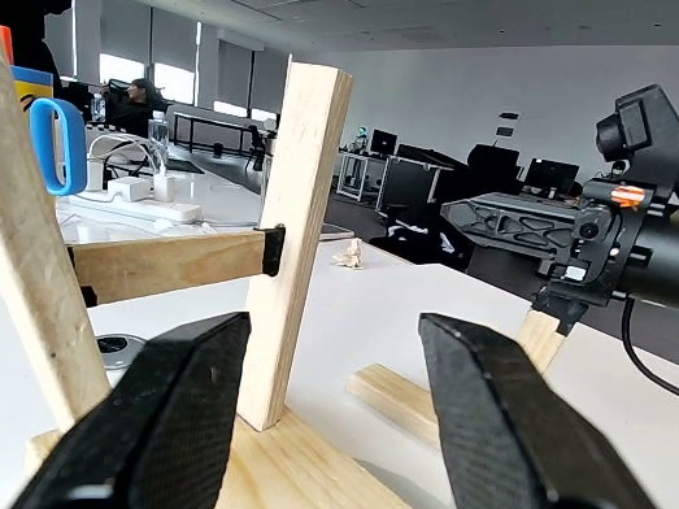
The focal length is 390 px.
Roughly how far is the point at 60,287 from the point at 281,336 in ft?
0.39

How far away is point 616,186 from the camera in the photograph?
19.5 centimetres

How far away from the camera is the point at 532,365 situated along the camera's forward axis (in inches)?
2.64

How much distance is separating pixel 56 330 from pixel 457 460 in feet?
0.46

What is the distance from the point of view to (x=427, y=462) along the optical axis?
0.27 meters

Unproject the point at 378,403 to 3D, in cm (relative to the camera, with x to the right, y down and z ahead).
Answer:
(3.2, 12.1, 30.8)

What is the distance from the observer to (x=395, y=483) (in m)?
0.24

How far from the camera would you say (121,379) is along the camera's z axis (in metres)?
0.06

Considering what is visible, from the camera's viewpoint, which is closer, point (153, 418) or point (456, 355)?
point (153, 418)

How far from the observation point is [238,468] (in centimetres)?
20.2

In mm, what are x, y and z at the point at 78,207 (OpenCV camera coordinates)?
(-469, -84, 711)

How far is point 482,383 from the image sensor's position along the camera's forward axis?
64 mm

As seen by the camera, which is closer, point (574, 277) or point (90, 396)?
point (90, 396)

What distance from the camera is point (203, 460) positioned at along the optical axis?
0.222ft

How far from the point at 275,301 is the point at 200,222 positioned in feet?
1.93

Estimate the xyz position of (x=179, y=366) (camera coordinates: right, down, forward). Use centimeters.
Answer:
(-2.7, 1.9, 6.4)

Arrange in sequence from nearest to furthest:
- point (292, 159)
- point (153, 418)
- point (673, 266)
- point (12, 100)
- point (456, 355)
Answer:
point (153, 418)
point (456, 355)
point (12, 100)
point (673, 266)
point (292, 159)

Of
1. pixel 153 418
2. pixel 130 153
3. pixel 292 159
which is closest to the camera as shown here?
pixel 153 418

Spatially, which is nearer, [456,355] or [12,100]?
[456,355]

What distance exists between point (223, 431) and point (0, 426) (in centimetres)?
24.5

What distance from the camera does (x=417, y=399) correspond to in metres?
0.30

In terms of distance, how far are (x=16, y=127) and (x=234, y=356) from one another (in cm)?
9.9

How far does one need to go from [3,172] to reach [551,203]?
0.781 feet
